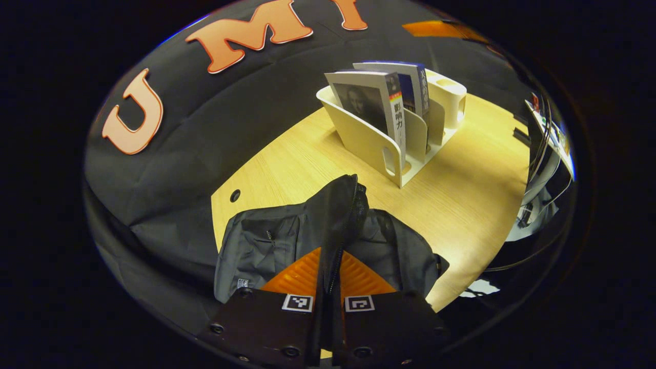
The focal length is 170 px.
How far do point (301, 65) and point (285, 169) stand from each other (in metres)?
0.450

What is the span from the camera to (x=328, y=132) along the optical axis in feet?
1.773

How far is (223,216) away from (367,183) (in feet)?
1.693

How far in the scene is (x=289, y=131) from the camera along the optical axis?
25.25 inches

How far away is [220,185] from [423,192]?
0.759 m

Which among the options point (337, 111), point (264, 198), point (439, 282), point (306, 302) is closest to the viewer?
point (306, 302)

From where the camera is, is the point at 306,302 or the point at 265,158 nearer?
the point at 306,302

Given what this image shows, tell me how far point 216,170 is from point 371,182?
0.604 meters

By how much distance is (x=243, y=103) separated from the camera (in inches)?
17.42

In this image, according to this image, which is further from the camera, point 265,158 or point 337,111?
point 265,158

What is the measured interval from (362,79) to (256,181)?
19.13 inches

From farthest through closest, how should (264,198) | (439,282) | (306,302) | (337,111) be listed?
(264,198) > (337,111) > (439,282) > (306,302)

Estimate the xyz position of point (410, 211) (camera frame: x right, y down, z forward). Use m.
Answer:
(0.171, 0.052, 0.300)

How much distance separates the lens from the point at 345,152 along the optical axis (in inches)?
18.06

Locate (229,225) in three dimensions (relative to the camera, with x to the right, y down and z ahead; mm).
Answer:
(-245, 105, 353)

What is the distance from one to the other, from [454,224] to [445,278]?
0.398 feet

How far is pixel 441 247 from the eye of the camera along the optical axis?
236 mm

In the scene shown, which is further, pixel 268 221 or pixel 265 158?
pixel 265 158

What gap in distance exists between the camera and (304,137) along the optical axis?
57.6 cm

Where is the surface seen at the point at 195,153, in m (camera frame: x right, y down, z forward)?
(-0.492, -0.152, 0.458)

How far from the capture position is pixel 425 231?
267 millimetres

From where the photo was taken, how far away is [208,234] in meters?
0.723

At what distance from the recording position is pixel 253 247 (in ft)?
1.029
